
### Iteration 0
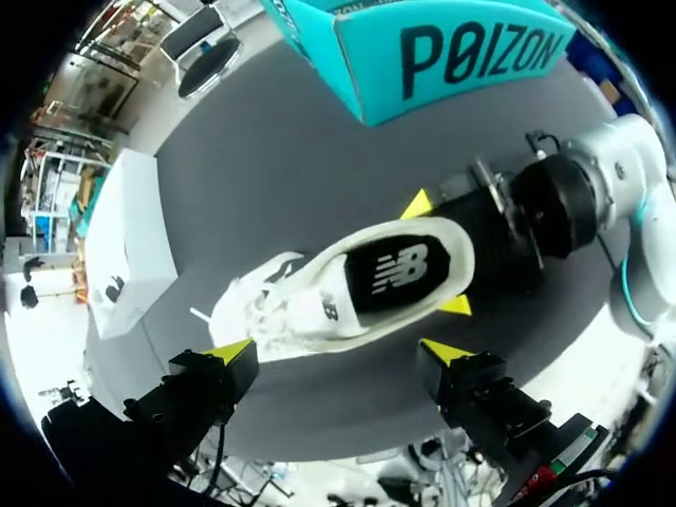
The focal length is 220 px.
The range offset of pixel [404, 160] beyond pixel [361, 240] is 7.0 centimetres.

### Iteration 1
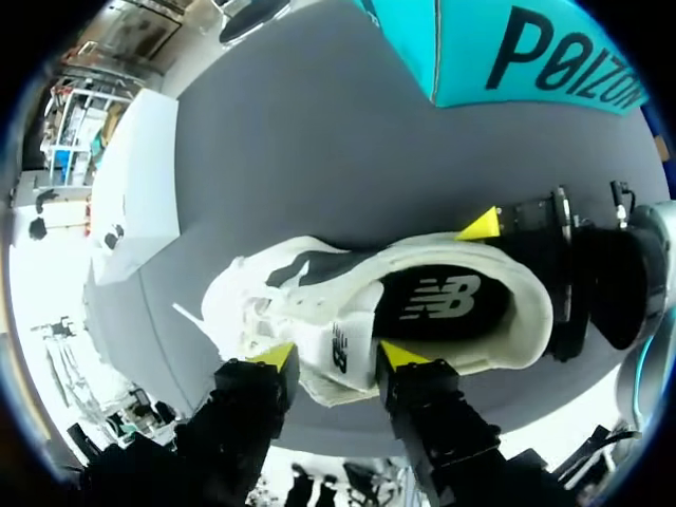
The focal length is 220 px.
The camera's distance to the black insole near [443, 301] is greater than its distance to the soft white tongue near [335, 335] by 4.6 centimetres.

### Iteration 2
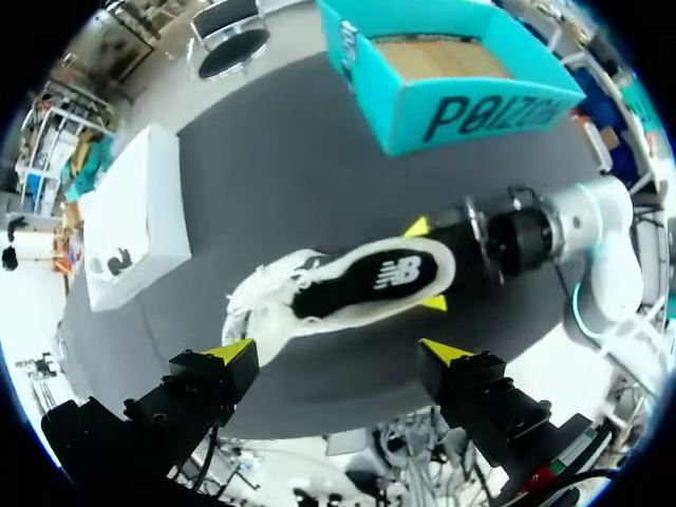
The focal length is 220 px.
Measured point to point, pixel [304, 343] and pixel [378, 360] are 11.3 centimetres apart.
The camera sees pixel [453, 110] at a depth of 19.6 centimetres.
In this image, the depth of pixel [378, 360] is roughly 30.2 centimetres.

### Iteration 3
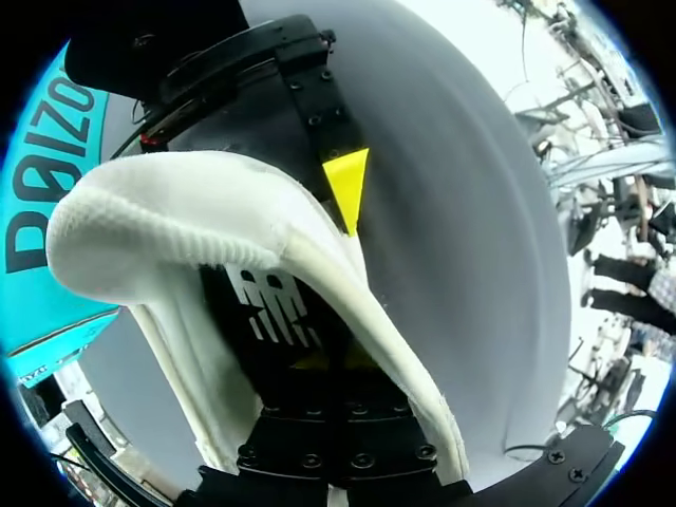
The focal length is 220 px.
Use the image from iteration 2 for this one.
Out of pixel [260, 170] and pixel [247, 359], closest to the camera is pixel [247, 359].
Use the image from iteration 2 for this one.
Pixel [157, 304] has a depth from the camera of 35.5 centimetres.
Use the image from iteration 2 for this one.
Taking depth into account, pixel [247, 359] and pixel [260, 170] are 31.3 centimetres apart.
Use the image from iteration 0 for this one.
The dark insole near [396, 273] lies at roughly 19.4 centimetres from the camera.
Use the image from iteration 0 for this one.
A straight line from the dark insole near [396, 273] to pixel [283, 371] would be 19.9 centimetres long.
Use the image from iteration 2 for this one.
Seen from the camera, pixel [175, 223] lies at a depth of 31.5 centimetres.
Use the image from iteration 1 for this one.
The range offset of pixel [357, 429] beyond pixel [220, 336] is 4.4 centimetres.
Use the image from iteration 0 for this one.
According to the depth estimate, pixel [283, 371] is 26.5 centimetres from the camera.
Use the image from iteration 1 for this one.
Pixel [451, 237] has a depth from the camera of 15.6 centimetres.
